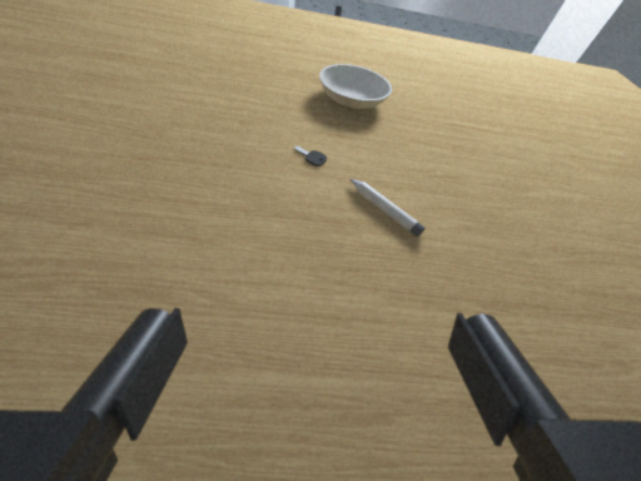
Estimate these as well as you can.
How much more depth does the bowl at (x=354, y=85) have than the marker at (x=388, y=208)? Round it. 17 centimeters.
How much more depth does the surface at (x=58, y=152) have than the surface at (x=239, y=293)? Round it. 6 centimeters.
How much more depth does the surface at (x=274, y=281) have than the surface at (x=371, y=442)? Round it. 6 centimeters.
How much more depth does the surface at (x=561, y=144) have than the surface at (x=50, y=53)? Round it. 6 centimeters.
